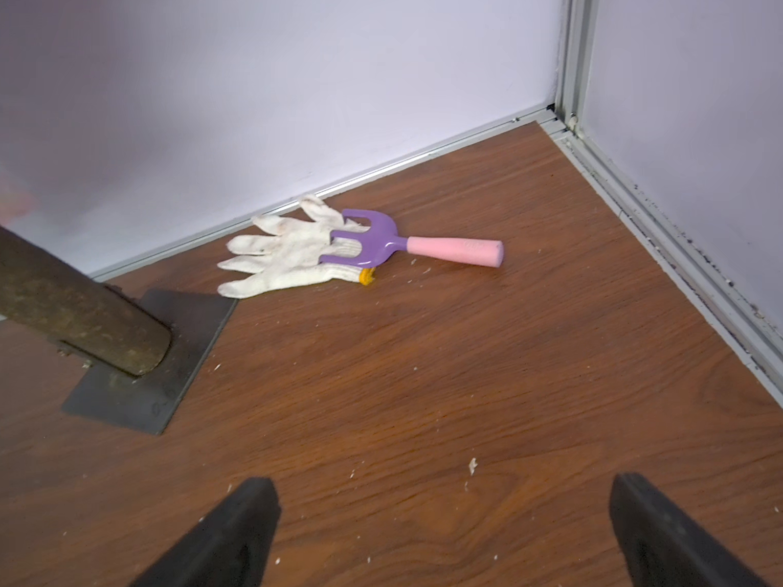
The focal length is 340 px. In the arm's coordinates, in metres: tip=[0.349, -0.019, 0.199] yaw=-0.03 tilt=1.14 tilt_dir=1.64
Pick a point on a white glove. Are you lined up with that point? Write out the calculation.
White glove: at (282, 254)
Going straight down, the gripper lands at: (481, 542)
Error right in the picture ≈ -0.224 m
Error up in the picture ≈ 0.279 m
Picture right, in the arm's axes = (cos(yaw), sin(yaw)) = (cos(-0.03), sin(-0.03)) = (1.000, -0.030)
Picture up, in the arm's axes = (-sin(yaw), cos(yaw)) = (0.030, 1.000)
Move = error right · picture right + error up · picture up = -0.224 · (1.000, -0.030) + 0.279 · (0.030, 1.000) = (-0.216, 0.286) m
Target = tip + move = (0.349, -0.019) + (-0.216, 0.286) = (0.133, 0.267) m
Length of the move = √((-0.216)² + 0.286²) = 0.358 m
Lined up (within 0.02 m)? 0.358 ≥ 0.02, so no
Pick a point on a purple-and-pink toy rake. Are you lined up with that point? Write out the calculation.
Purple-and-pink toy rake: at (404, 245)
Going straight down, the gripper lands at: (481, 542)
Error right in the picture ≈ -0.062 m
Error up in the picture ≈ 0.259 m
Picture right, in the arm's axes = (cos(yaw), sin(yaw)) = (cos(-0.03), sin(-0.03)) = (1.000, -0.030)
Picture up, in the arm's axes = (-sin(yaw), cos(yaw)) = (0.030, 1.000)
Move = error right · picture right + error up · picture up = -0.062 · (1.000, -0.030) + 0.259 · (0.030, 1.000) = (-0.054, 0.261) m
Target = tip + move = (0.349, -0.019) + (-0.054, 0.261) = (0.295, 0.242) m
Length of the move = √((-0.054)² + 0.261²) = 0.267 m
Lined up (within 0.02 m)? 0.267 ≥ 0.02, so no
